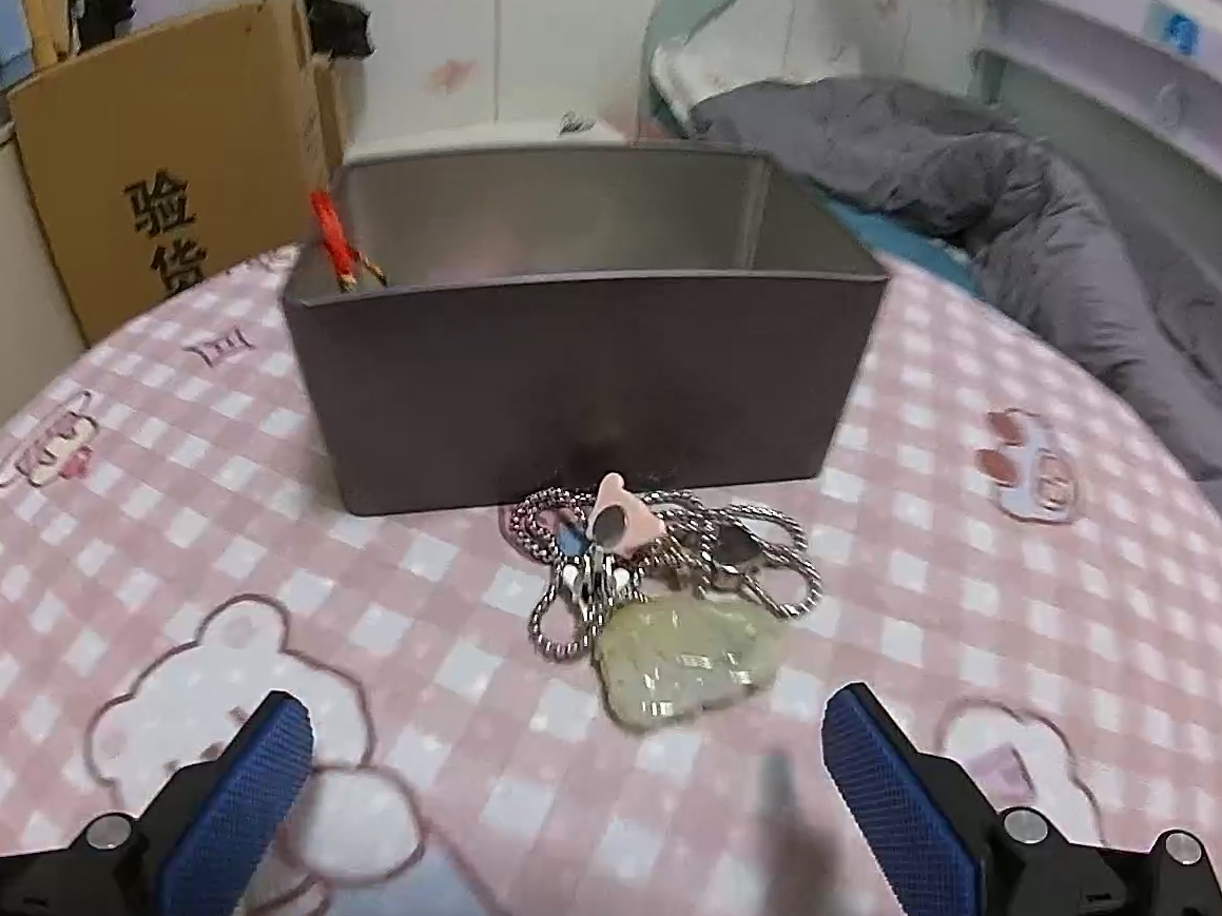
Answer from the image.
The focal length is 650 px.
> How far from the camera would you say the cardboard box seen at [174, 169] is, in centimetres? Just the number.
71.7
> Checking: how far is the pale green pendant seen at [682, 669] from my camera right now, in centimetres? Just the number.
14.2
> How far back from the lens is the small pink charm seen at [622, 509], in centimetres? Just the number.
15.7
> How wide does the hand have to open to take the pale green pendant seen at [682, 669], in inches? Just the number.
1.1
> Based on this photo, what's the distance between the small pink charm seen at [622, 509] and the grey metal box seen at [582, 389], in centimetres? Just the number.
3.0
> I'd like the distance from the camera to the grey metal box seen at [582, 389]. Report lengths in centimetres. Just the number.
15.0
